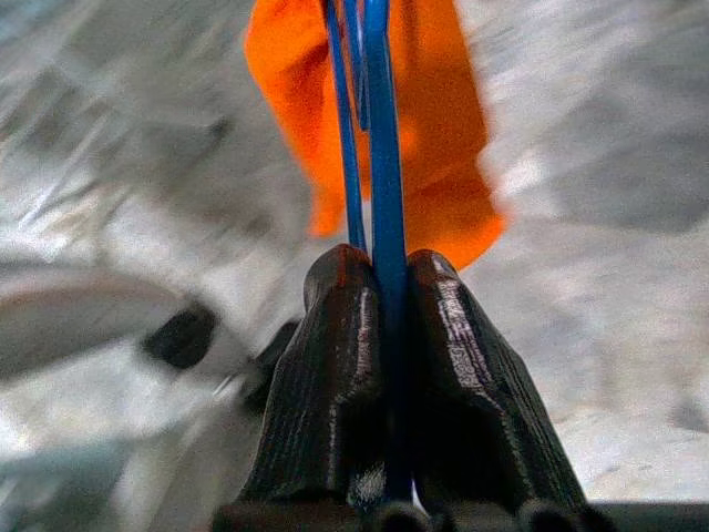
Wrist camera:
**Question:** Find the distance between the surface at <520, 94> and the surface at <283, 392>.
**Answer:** ~98.3 centimeters

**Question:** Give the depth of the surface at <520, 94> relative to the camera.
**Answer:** ~91.2 centimeters

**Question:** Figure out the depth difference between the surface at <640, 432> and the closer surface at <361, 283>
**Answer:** ~57.6 centimeters

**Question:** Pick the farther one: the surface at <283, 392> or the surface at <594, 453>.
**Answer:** The surface at <594, 453>

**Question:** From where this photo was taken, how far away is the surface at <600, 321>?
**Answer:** ~72.2 centimeters

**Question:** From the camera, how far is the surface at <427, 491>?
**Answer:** ~6.6 centimeters

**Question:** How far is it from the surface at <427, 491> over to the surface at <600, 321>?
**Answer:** ~76.2 centimeters

